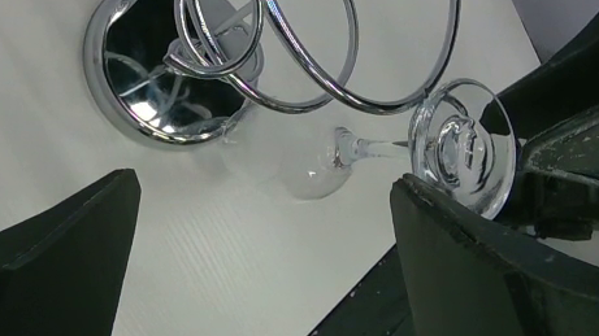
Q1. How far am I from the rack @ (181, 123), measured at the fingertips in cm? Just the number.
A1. 26.7

